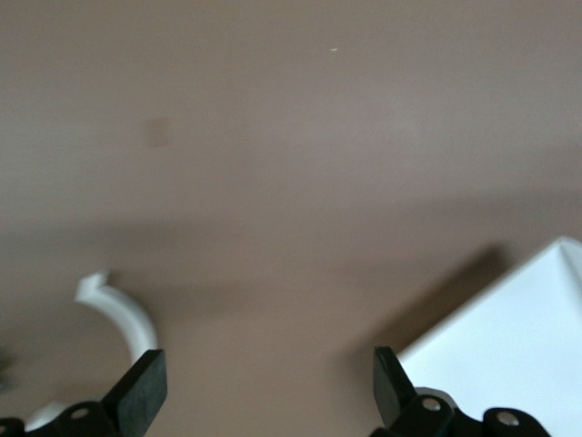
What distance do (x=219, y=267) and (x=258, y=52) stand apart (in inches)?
9.70

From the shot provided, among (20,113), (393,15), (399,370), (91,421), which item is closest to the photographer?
(91,421)

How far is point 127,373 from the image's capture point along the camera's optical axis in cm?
12.7

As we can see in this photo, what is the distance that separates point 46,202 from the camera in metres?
0.378

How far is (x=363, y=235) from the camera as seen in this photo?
0.431 m

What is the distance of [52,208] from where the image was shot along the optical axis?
0.380 m

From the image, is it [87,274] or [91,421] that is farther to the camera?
[87,274]

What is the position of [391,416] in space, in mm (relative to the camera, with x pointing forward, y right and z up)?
(120, 33, -66)

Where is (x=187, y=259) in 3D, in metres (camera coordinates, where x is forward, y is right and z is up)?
(0.406, -0.122, -0.042)

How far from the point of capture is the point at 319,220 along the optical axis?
0.422m

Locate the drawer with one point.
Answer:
[518, 346]

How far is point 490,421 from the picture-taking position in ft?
0.315

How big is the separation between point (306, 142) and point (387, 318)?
24.2cm

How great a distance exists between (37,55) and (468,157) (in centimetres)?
49.6

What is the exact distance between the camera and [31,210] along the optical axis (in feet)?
1.237

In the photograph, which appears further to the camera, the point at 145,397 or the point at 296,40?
the point at 296,40

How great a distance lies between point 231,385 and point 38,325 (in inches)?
9.07

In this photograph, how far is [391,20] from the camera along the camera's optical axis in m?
0.404
